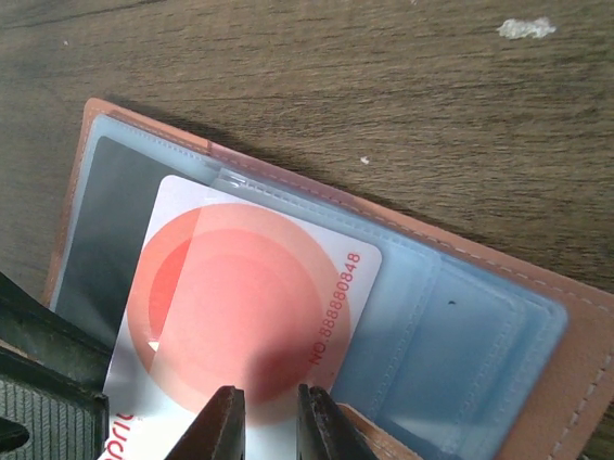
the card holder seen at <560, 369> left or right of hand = right
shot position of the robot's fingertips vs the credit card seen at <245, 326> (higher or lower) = lower
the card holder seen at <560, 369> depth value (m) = 0.077
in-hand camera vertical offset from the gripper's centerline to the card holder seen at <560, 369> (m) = 0.021 up
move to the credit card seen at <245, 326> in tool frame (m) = 0.006 to the left, 0.017 up, 0.009 forward
